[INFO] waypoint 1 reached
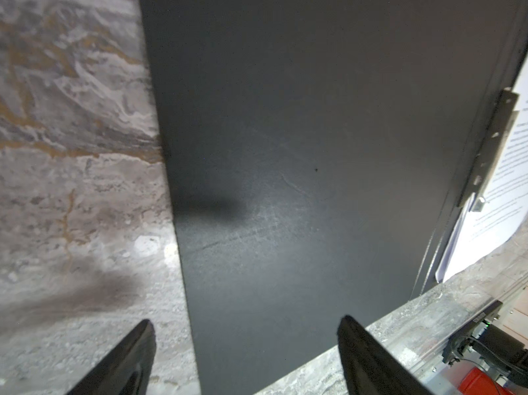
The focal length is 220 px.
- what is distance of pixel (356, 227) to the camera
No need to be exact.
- 16 centimeters
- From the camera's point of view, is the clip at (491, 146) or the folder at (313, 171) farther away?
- The clip
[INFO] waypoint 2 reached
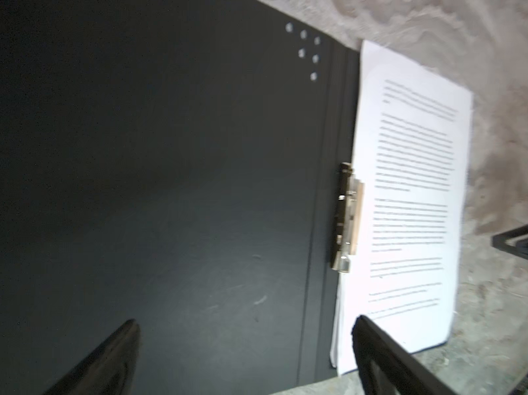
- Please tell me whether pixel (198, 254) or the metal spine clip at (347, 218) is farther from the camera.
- The metal spine clip at (347, 218)
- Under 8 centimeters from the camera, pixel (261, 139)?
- No
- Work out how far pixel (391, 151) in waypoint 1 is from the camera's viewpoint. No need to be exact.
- 15 centimeters
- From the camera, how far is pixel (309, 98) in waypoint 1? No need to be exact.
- 11 centimeters
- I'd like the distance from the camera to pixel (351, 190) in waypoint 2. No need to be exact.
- 23 centimeters
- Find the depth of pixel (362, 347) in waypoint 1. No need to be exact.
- 8 centimeters
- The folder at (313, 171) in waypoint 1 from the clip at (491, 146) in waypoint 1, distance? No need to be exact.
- 20 centimeters
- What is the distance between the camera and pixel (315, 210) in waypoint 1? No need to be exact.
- 14 centimeters
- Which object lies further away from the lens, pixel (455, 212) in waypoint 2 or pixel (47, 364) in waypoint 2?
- Pixel (455, 212) in waypoint 2
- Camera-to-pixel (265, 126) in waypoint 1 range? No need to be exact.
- 10 centimeters
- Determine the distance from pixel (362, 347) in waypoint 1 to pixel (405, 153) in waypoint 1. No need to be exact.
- 13 centimeters
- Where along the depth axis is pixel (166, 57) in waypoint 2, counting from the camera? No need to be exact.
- 15 centimeters
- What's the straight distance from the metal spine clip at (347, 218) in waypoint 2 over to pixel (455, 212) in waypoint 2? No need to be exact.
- 21 centimeters
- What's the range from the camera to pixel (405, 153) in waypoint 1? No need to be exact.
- 16 centimeters
